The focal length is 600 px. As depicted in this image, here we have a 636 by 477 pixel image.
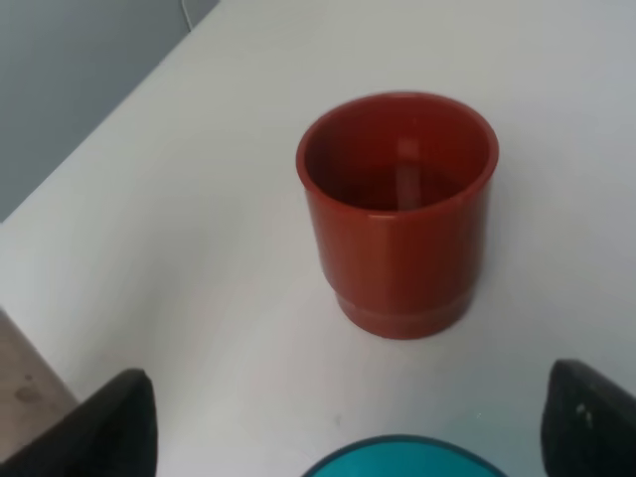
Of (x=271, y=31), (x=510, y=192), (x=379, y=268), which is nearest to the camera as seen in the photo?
(x=379, y=268)

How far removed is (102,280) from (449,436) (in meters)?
0.202

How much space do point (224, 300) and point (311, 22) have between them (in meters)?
0.303

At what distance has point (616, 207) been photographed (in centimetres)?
32.7

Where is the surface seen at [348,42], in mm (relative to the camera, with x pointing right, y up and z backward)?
(26, 157, -492)

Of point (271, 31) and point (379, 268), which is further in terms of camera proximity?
point (271, 31)

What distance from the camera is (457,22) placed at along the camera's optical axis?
49.1 cm

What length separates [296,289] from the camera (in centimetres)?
31.5

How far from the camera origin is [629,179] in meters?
0.340

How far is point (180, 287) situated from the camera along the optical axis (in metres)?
0.326

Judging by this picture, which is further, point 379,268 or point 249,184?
point 249,184

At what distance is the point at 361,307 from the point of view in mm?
273

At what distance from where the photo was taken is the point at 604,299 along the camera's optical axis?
0.942 feet

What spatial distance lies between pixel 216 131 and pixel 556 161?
0.733ft

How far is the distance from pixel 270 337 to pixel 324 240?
6.9 cm

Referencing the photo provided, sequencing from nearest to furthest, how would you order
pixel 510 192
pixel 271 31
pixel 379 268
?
pixel 379 268, pixel 510 192, pixel 271 31

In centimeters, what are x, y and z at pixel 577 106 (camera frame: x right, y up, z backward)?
(16.8, 8.3, -39.3)

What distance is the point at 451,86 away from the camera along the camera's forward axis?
1.404ft

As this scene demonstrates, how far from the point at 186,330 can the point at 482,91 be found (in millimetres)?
258

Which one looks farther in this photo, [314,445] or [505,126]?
[505,126]

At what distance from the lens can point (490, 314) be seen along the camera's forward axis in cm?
29.0

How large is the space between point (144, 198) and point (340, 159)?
154mm

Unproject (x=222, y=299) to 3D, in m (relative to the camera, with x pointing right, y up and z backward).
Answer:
(-0.049, -0.034, -0.317)
